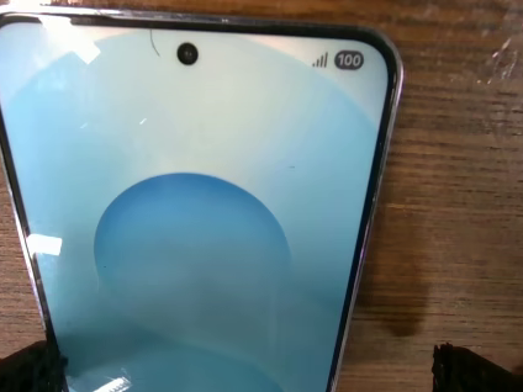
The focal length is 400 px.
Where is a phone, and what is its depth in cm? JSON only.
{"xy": [194, 128], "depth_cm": 7.1}
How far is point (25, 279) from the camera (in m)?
0.10
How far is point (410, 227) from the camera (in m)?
0.09
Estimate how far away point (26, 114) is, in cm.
7.0
